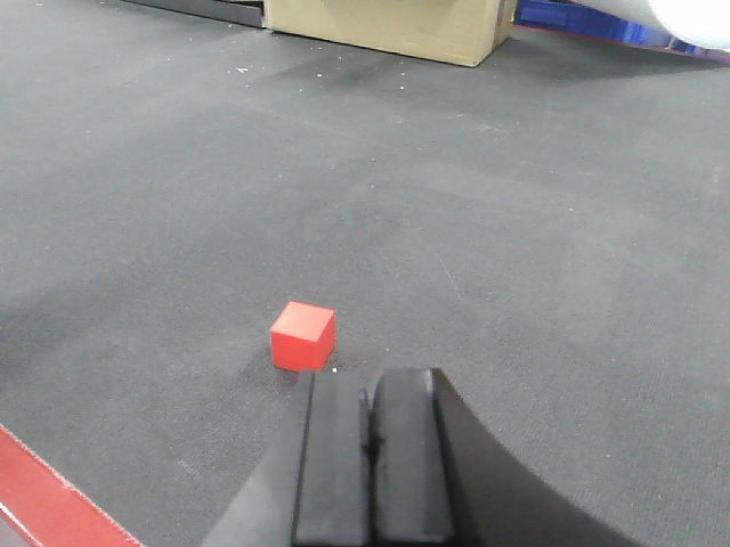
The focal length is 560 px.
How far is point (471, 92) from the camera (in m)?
0.90
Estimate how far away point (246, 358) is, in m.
0.42
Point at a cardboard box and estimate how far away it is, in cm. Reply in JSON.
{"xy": [449, 31], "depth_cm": 99.3}
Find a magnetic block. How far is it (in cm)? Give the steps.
Location: (302, 333)
Endpoints: (272, 336), (334, 336)
Size in the image = 334 − 272 = 62 px
Physical size ≈ 4.7 cm
Depth = focal length × physical size ÷ size in the image = 560 × 4.7 ÷ 62 = 42.5 cm
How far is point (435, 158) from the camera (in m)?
0.70
